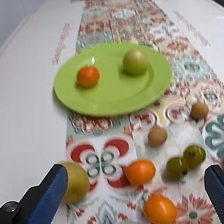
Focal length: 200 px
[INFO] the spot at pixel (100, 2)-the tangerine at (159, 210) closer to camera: the tangerine at (159, 210)
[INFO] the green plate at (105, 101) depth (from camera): 33.1 centimetres
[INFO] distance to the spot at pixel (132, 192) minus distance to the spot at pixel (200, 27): -28.8 centimetres
